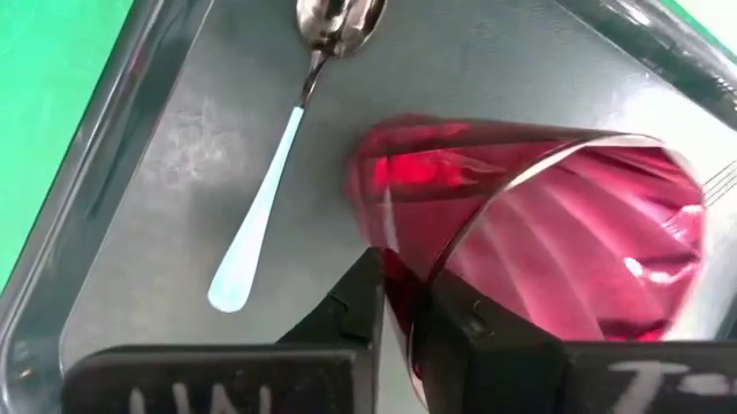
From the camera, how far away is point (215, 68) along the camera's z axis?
18.2 centimetres

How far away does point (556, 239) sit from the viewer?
12.0 cm

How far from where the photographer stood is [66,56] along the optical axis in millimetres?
170

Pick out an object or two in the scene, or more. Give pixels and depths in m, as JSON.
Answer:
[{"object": "cup", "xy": [553, 240], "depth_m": 0.120}, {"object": "blue-handled spoon", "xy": [258, 235], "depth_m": 0.192}]

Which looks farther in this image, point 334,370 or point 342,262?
point 342,262

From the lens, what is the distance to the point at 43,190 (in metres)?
0.17

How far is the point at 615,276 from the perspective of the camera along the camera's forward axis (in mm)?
118

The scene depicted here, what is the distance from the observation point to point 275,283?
196 mm

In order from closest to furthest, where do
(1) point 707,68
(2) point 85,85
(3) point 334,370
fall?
1. (3) point 334,370
2. (2) point 85,85
3. (1) point 707,68

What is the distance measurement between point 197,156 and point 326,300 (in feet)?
0.46

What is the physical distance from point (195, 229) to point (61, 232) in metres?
0.06

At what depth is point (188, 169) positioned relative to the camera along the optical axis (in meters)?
0.18

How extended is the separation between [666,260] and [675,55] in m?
0.18

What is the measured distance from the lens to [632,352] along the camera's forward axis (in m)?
0.04

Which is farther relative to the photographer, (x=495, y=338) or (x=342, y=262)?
(x=342, y=262)

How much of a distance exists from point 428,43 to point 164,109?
0.455ft

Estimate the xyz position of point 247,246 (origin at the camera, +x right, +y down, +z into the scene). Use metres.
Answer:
(-0.061, 0.021, 0.191)

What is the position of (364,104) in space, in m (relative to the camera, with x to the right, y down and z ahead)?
(-0.001, -0.054, 0.198)
